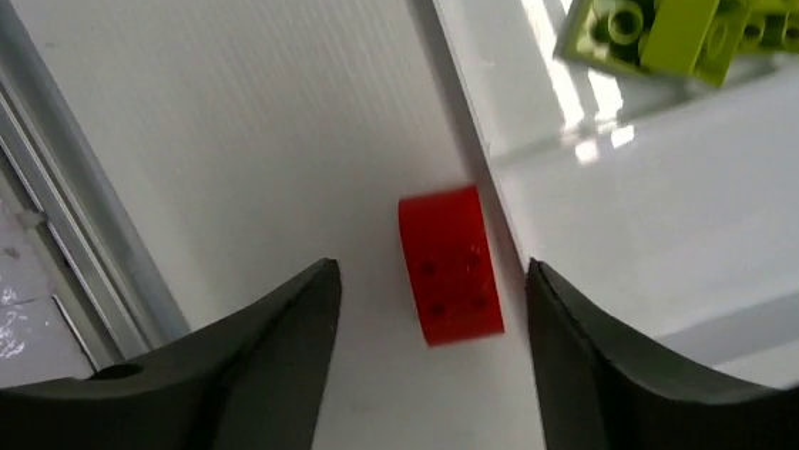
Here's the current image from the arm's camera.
Input: The tray near column 698, row 215: how far in front of the fingers, along the direction the hand points? Report lengths in centimetres.
Output: 6.9 centimeters
Input: The red lego near column 442, row 224: how far in front of the fingers, along the direction the hand points? Report lengths in centimetres.
Output: 4.7 centimeters
Input: How should I move, left or right, to get my gripper in line with the tray near column 698, row 215?
Output: right
Input: For this frame, decide whether the end effector is aligned with the red lego near column 442, row 224 to within 2 centimeters.
Output: no
